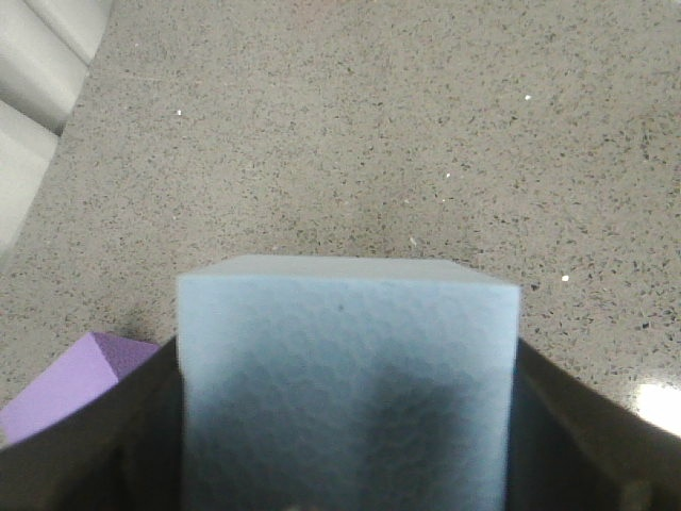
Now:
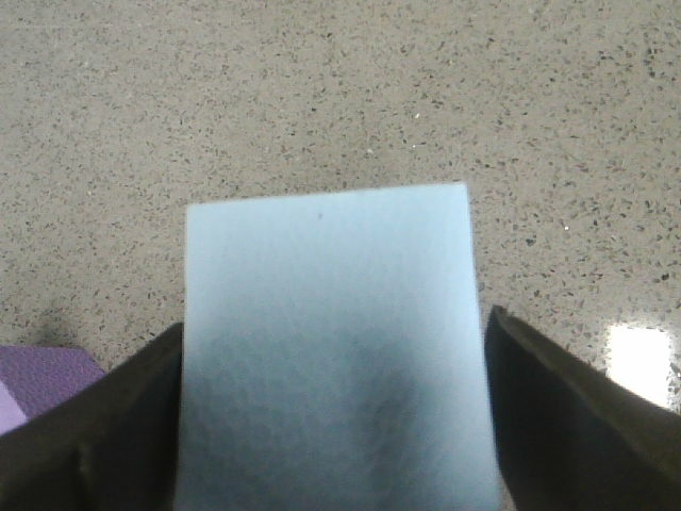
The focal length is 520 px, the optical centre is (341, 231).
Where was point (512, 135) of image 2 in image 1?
[525, 198]
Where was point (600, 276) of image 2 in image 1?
[591, 320]
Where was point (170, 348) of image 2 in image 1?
on the gripper
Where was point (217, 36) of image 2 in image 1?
[288, 98]
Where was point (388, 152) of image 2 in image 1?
[422, 204]
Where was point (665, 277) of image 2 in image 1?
[645, 326]
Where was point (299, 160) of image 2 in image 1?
[347, 204]
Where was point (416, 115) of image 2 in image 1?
[447, 175]
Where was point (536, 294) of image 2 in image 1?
[537, 331]
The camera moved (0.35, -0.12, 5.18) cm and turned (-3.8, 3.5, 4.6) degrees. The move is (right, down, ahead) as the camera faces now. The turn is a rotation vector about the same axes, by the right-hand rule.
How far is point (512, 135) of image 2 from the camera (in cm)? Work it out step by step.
Same point in image 1: (525, 198)
Lens distortion: small
Without the rotation = (525, 198) rotated by (3.8, -3.5, -4.6) degrees = (487, 151)
Shift in x = 487 − 512 = -25 px
Pixels from centre = 487 − 341 = 146 px
Depth = (focal length × move right − pixels from centre × move ahead) ÷ shift = (520 × 0.35 − 146 × 5.18) ÷ (-25) = (182 − 756.28) ÷ (-25) = -574.28 ÷ (-25) = 23.0 cm
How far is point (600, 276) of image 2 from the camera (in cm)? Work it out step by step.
Same point in image 1: (591, 320)
Lens distortion: small
Without the rotation = (591, 320) rotated by (3.8, -3.5, -4.6) degrees = (556, 265)
Shift in x = 556 − 600 = -44 px
Pixels from centre = 556 − 341 = 215 px
Depth = (focal length × move right − pixels from centre × move ahead) ÷ shift = (520 × 0.35 − 215 × 5.18) ÷ (-44) = (182 − 1113.7) ÷ (-44) = -931.7 ÷ (-44) = 21.2 cm
